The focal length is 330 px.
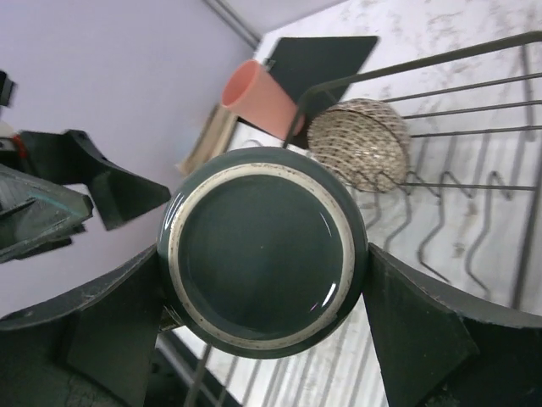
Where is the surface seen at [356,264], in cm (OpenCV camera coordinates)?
(3.3, 2.3, 12.4)

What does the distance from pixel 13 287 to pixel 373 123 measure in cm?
71.8

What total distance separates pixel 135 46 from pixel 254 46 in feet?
1.020

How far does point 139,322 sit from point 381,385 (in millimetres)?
297

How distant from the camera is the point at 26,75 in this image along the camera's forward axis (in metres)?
0.601

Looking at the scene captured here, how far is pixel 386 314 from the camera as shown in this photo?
0.113 m

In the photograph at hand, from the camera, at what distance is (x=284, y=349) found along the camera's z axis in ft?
0.407

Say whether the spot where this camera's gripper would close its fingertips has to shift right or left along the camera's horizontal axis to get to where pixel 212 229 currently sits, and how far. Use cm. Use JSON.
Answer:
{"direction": "left", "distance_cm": 2.0}

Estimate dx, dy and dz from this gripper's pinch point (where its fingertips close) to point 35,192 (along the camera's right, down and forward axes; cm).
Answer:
(-13.8, -2.7, 4.7)

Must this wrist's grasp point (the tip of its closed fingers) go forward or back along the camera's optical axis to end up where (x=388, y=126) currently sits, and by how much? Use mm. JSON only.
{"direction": "forward", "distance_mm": 162}

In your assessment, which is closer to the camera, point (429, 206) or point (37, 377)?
point (37, 377)

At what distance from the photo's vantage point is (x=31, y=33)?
1.950 feet

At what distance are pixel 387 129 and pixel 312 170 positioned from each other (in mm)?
216

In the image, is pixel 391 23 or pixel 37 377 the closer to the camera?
pixel 37 377

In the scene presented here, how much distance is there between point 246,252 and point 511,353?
0.286ft

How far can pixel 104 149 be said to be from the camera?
703 millimetres

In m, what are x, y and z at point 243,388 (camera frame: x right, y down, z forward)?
(-0.035, 0.246, 0.438)

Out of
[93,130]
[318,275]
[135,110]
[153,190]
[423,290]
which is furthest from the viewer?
[135,110]

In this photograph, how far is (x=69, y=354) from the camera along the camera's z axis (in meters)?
0.071

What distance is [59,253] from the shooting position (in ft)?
2.218

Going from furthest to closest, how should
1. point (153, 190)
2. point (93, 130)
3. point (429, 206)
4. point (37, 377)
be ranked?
1. point (93, 130)
2. point (429, 206)
3. point (153, 190)
4. point (37, 377)

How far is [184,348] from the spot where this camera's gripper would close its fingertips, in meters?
0.494

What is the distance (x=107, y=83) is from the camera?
68.4 cm

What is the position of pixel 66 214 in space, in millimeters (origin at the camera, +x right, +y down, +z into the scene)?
(-120, 6, 195)

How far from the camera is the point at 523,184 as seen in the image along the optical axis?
306 mm

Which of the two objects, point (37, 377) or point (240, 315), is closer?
point (37, 377)

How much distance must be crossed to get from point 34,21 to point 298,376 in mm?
735
